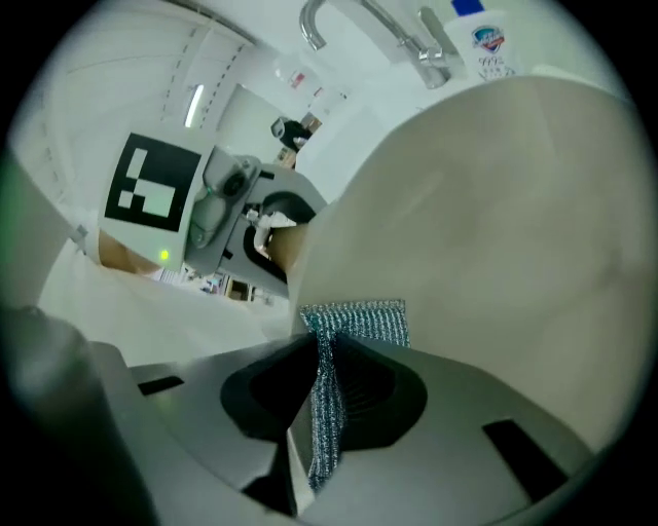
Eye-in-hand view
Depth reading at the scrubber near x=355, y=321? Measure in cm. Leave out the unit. 11.7
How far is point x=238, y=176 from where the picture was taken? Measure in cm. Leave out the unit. 9.1
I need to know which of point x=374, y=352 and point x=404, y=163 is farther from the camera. point x=404, y=163
